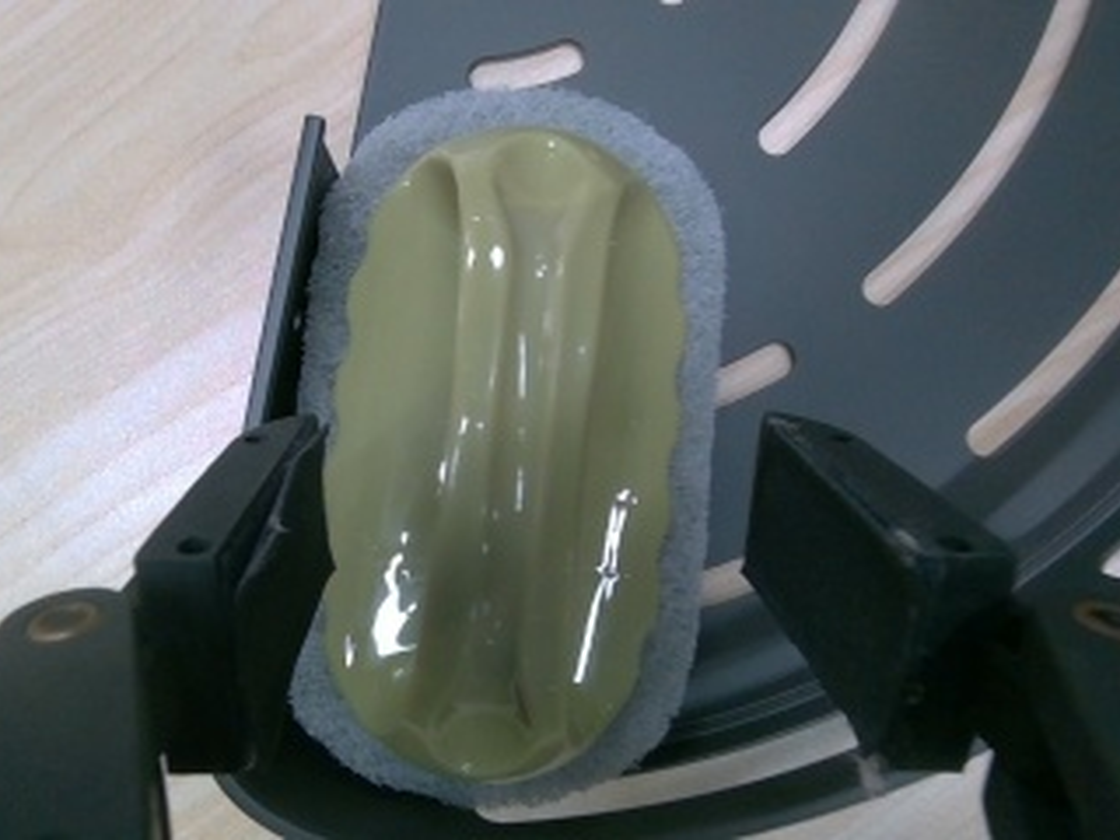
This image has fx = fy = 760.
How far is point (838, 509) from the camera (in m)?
0.083
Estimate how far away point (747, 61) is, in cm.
16.9
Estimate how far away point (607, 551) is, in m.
0.130
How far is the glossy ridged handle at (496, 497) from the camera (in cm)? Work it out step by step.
True size ≈ 10.9 cm
Edge pixels: (469, 778), (533, 130)
Size in the image = √((533 − 469)² + (778 − 130)²) = 651 px
Depth = focal length × true size / size in the image = 760 × 10.9 / 651 = 12.7 cm
